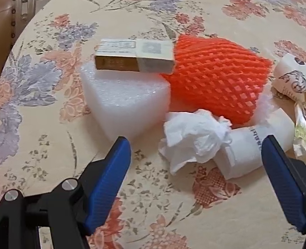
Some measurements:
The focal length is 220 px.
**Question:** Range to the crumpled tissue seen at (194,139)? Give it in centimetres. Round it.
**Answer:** ~16 centimetres

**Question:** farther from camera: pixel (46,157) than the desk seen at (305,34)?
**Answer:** no

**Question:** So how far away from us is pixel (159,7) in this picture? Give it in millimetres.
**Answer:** ~383 millimetres

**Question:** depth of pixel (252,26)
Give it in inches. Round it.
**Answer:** ~15 inches

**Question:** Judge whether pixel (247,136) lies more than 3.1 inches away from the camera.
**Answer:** yes

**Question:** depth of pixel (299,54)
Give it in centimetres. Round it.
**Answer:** ~33 centimetres

